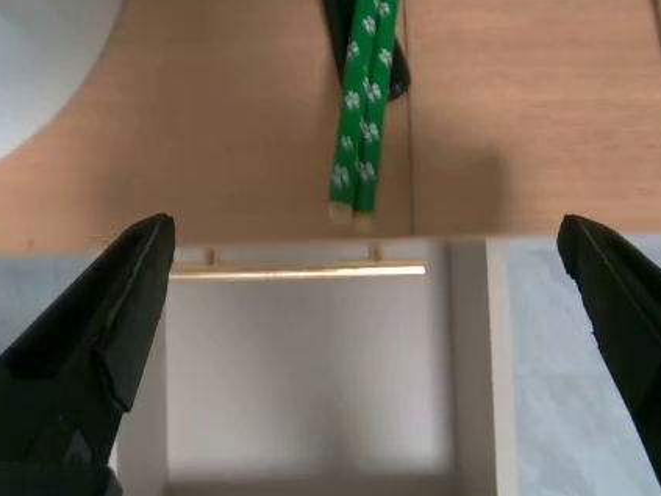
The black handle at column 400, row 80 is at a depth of 15 cm.
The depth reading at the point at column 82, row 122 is 15 cm.
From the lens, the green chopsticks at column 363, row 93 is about 15 cm away.
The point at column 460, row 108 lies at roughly 15 cm from the camera.
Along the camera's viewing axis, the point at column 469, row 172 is 15 cm out.
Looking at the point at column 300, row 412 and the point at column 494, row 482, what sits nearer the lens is the point at column 494, row 482.
